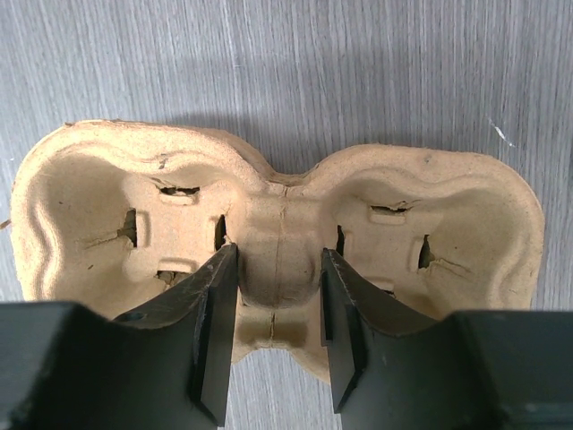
[request] Guess how far the grey wood-grain table at pixel x=358, y=63 is from the lens. Answer in mm.
[reply] 193 mm.
[request] ok so the surface at x=204, y=124 and the surface at x=484, y=282, which one is further away from the camera in this shot
[reply] The surface at x=204, y=124.
[request] I'm trying to tell which is farther from the camera, the surface at x=298, y=23 or the surface at x=256, y=186.
[reply] The surface at x=298, y=23.
